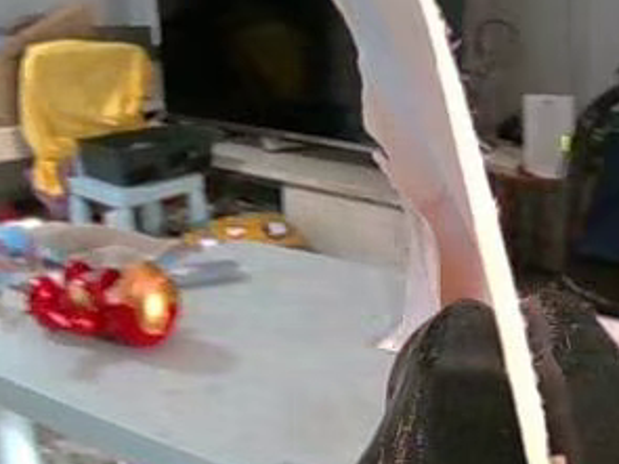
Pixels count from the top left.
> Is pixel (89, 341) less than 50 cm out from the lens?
Nope.
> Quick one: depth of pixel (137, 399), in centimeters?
Its depth is about 97.5 cm.
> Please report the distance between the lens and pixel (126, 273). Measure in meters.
Looks like 1.075 m.
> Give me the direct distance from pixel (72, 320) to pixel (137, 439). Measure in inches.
The distance is about 9.4 in.
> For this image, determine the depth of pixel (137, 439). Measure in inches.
It's 35.9 in away.
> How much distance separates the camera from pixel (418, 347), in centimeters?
Approximately 7.7 cm.
